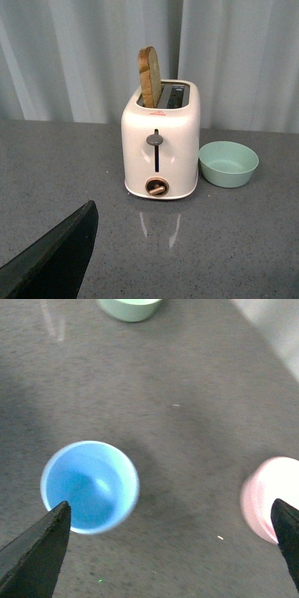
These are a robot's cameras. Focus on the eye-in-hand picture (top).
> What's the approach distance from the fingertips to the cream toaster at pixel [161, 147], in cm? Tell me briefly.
27 cm from the fingertips.
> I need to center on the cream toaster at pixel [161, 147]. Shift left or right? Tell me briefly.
From what I can see, left.
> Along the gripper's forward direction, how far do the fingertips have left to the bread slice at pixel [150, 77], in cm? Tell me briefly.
Around 36 cm to go.
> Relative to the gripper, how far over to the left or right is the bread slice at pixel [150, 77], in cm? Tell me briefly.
5 cm left.
